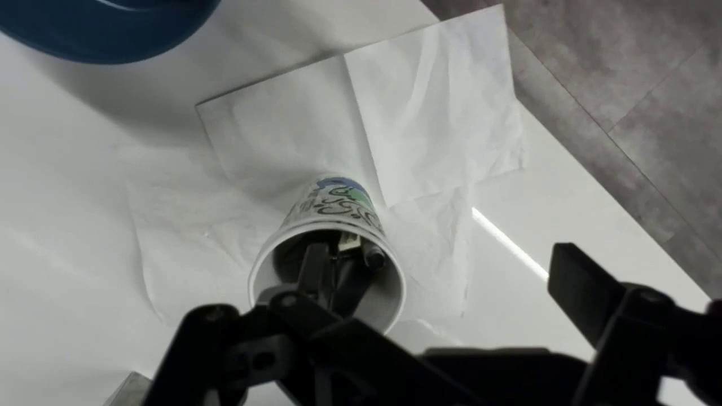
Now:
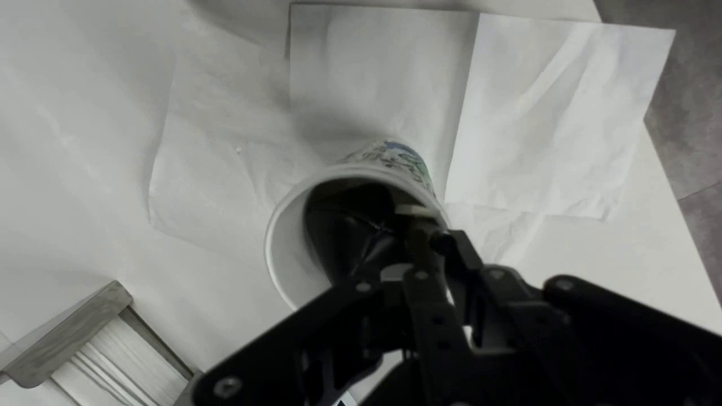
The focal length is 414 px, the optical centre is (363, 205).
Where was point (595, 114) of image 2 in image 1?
[472, 91]
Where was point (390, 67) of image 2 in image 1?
[296, 121]
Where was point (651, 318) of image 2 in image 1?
on the gripper
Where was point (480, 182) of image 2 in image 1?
[409, 179]
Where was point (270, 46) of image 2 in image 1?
[195, 144]
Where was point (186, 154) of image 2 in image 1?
[166, 256]
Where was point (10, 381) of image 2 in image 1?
out of view
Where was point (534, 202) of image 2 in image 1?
[459, 177]
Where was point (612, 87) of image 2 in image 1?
[475, 66]
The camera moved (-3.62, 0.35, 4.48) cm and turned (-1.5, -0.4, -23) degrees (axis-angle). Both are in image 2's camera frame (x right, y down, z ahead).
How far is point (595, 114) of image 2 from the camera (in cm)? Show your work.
Same point in image 1: (472, 91)
Lens distortion: small
Corrected for the turn = (472, 91) rotated by (1.5, 0.4, 23) degrees = (514, 132)
Shift in x = 514 − 595 = -81 px
Pixels from centre = 514 − 363 = 151 px
Depth = (focal length × move right − pixels from centre × move ahead) ÷ shift = (414 × (-3.62) − 151 × 4.48) ÷ (-81) = (-1498.68 − 676.48) ÷ (-81) = -2175.16 ÷ (-81) = 26.9 cm
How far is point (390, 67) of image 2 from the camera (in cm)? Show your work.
Same point in image 1: (296, 121)
Lens distortion: small
Corrected for the turn = (296, 121) rotated by (1.5, 0.4, 23) degrees = (339, 91)
Shift in x = 339 − 390 = -51 px
Pixels from centre = 339 − 363 = -24 px
Depth = (focal length × move right − pixels from centre × move ahead) ÷ shift = (414 × (-3.62) − (-24) × 4.48) ÷ (-51) = (-1498.68 − (-107.52)) ÷ (-51) = -1391.16 ÷ (-51) = 27.3 cm
